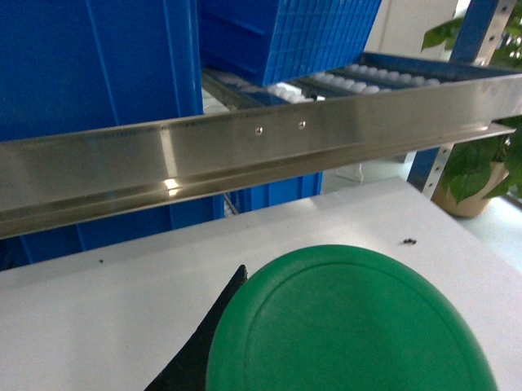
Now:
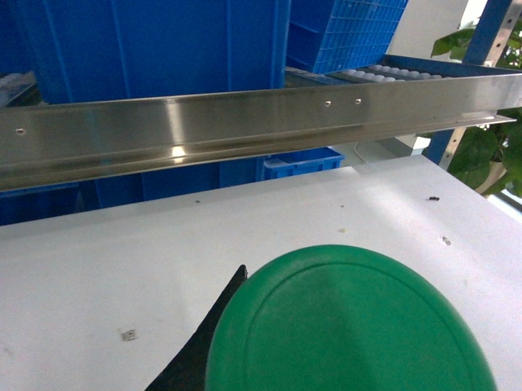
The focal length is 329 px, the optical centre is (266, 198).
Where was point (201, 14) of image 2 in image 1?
[47, 24]
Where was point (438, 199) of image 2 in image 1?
[414, 242]
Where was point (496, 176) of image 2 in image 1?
[498, 178]
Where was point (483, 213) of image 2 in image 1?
[471, 260]
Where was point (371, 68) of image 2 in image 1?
[346, 69]
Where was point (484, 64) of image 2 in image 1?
[474, 63]
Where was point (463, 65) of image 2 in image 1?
[450, 65]
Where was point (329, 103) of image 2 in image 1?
[260, 130]
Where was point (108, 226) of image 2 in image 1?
out of view
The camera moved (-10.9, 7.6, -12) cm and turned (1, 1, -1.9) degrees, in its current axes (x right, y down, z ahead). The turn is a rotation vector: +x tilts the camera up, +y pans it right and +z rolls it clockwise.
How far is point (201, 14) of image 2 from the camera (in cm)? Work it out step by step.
Same point in image 1: (47, 24)
Lens distortion: small
Corrected for the turn = (47, 24) rotated by (-1, -1, 1.9) degrees = (47, 22)
Parallax in x = 47 - 201 = -154 px
Pixels from centre = 47 - 266 = -219 px
Depth = (focal length * move right - pixels from centre * move ahead) / parallax = (329 * (-10.9) - (-219) * (-12)) / (-154) = (-3586.1 - 2628) / (-154) = -6214.1 / (-154) = 40.4 cm
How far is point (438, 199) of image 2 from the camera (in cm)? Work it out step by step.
Same point in image 1: (414, 242)
Lens distortion: small
Corrected for the turn = (414, 242) rotated by (-1, -1, 1.9) degrees = (406, 252)
Parallax in y = 252 - 199 = 53 px
Pixels from centre = 252 - 198 = 54 px
Depth = (focal length * move down - pixels from centre * move ahead) / parallax = (329 * 7.6 - 54 * (-12)) / 53 = (2500.4 - (-648)) / 53 = 3148.4 / 53 = 59.4 cm
